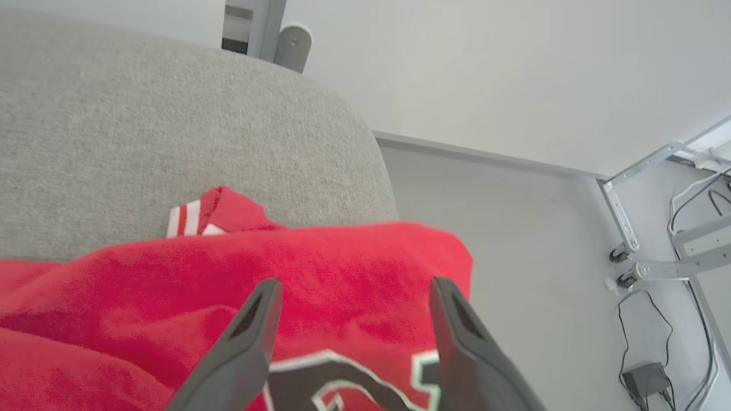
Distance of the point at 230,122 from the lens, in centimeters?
30.5 centimetres
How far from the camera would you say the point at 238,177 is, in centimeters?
28.0 centimetres
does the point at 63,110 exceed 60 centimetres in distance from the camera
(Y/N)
N
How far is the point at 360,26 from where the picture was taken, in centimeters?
52.6 centimetres
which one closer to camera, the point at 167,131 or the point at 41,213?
the point at 41,213
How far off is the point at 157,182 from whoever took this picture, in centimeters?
25.0 centimetres
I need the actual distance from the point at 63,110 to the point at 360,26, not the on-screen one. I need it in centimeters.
39.3 centimetres
